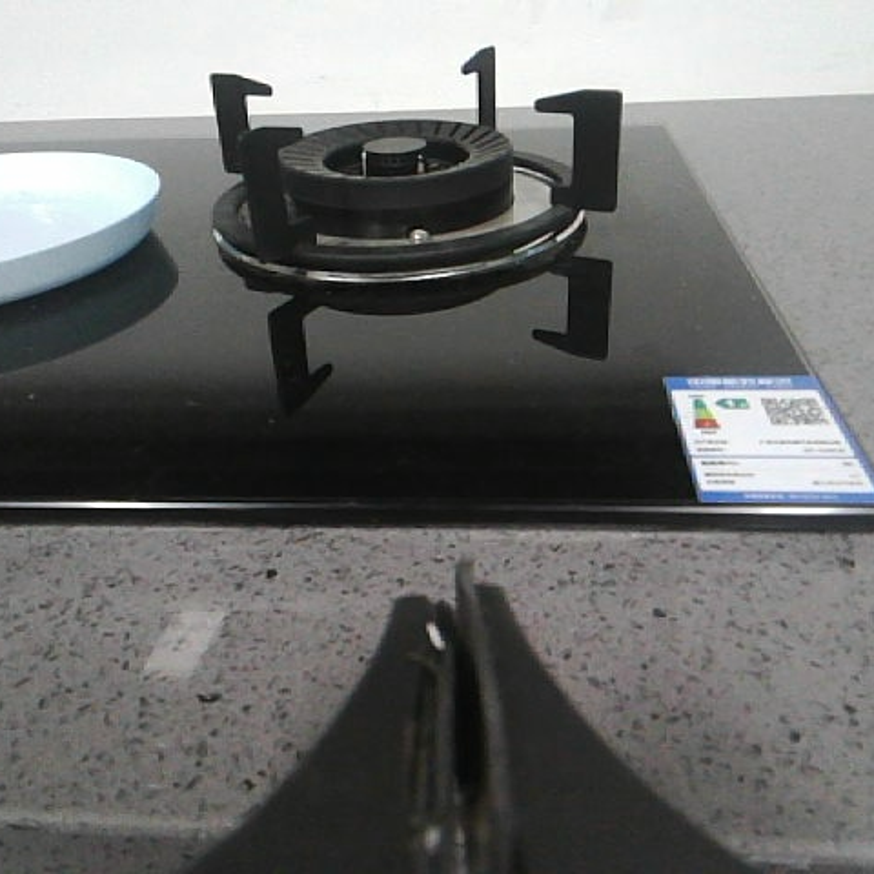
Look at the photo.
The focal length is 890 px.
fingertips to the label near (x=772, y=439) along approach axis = 13 cm
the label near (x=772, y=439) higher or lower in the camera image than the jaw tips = higher
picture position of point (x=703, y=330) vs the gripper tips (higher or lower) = higher
